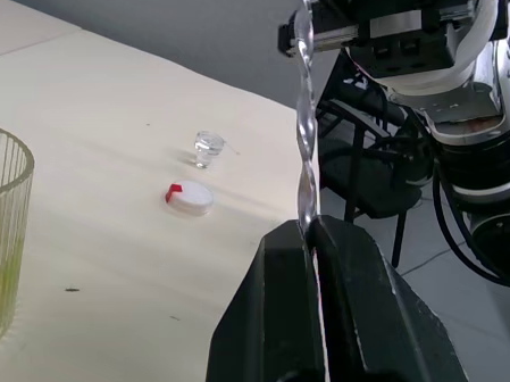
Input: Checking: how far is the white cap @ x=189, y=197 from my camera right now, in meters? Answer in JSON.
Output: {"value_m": 0.384}
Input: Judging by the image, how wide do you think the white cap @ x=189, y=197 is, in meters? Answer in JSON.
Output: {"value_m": 0.038}
